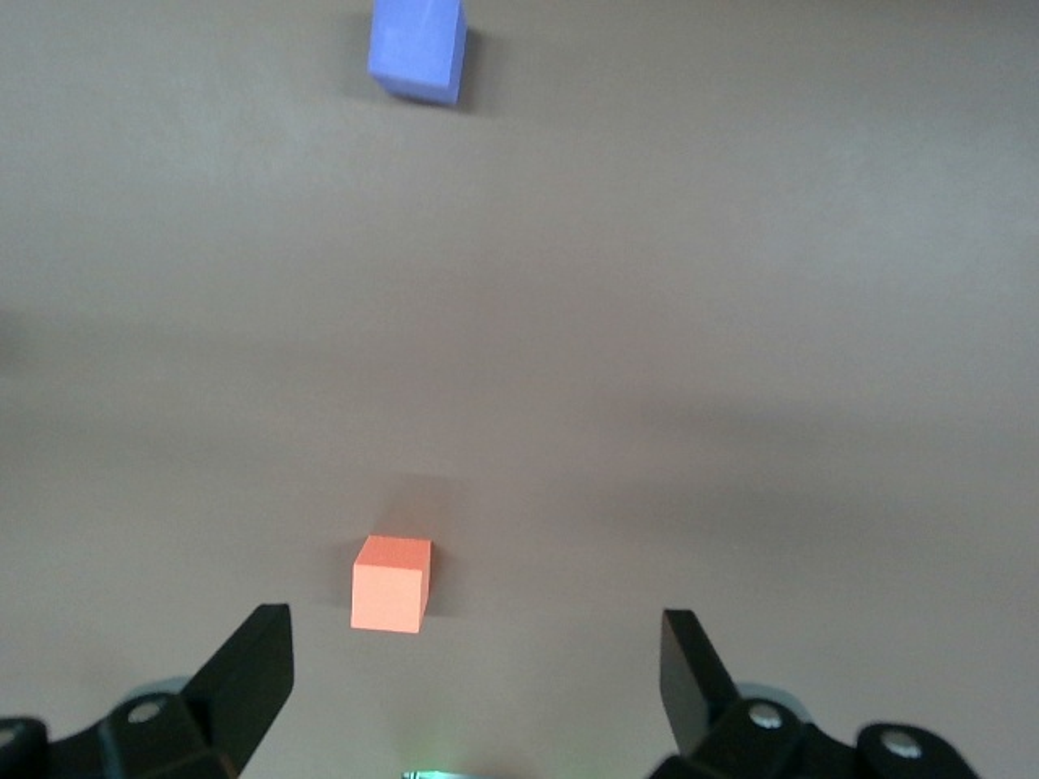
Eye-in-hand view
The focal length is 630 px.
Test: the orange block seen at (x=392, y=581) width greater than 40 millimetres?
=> Yes
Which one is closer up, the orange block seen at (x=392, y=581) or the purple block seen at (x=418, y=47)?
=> The purple block
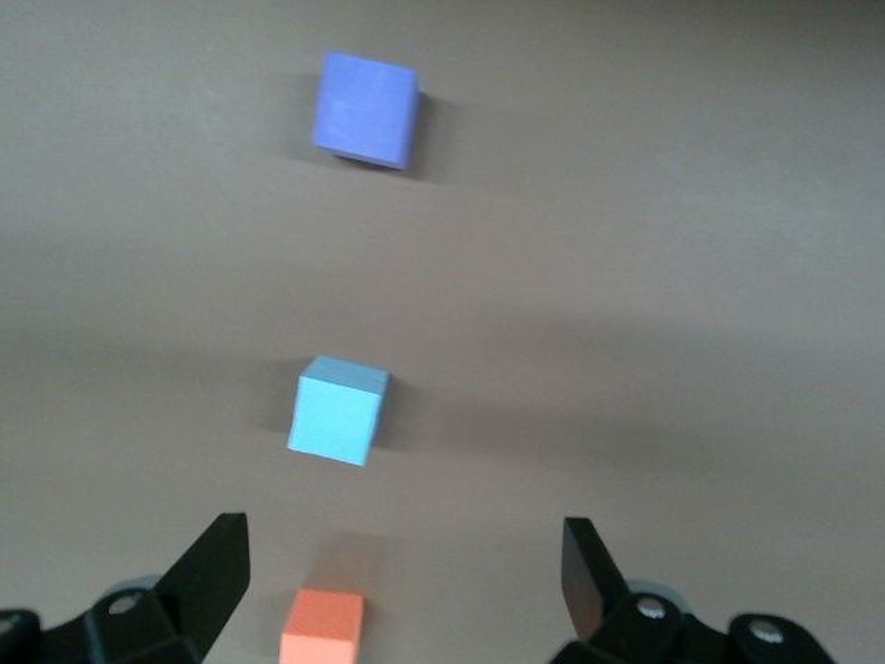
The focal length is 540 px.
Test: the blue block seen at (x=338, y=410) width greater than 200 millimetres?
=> No
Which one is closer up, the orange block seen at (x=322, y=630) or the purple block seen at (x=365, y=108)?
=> The purple block
